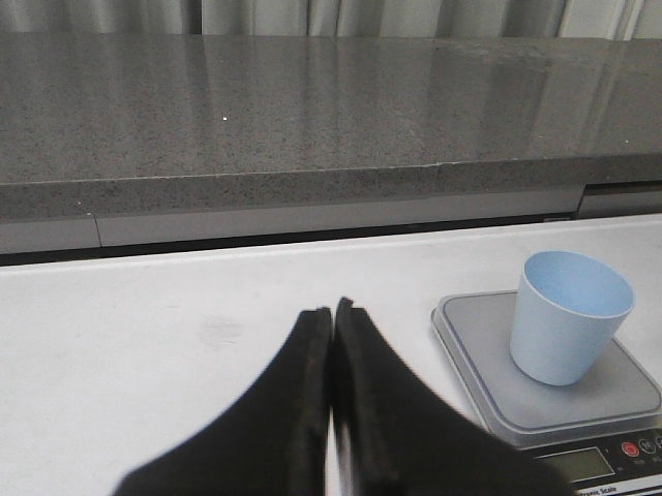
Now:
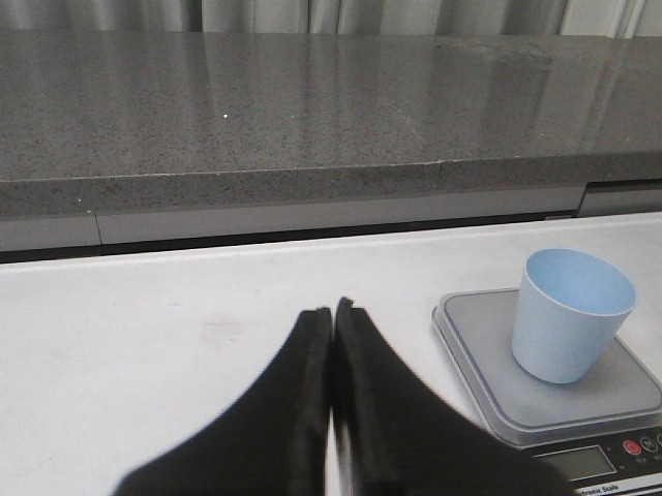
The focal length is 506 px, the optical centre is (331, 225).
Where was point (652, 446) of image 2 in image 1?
[650, 448]
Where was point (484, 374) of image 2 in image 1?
[483, 376]
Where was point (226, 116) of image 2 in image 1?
[225, 118]
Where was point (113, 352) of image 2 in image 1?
[113, 355]
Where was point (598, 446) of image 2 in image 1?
[596, 448]
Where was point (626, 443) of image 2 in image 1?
[624, 445]
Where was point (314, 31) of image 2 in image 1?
[314, 33]
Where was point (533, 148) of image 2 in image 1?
[531, 150]
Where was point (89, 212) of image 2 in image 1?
[89, 214]
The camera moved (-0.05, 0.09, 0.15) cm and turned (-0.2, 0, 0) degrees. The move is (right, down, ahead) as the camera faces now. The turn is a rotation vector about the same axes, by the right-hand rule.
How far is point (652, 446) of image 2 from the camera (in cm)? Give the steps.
Match in image 1: (650, 448)
Lens distortion: small
Without the rotation = (650, 448) rotated by (0.2, 0, 0) degrees = (650, 446)
Shift in x = 650 - 652 = -2 px, too small to triangulate
Estimated depth: about 36.7 cm
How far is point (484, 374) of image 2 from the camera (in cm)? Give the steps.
Match in image 1: (483, 376)
Lens distortion: small
Without the rotation = (483, 376) rotated by (0.2, 0, 0) degrees = (483, 374)
Shift in x = 483 - 484 = -1 px, too small to triangulate
Estimated depth: about 39.7 cm
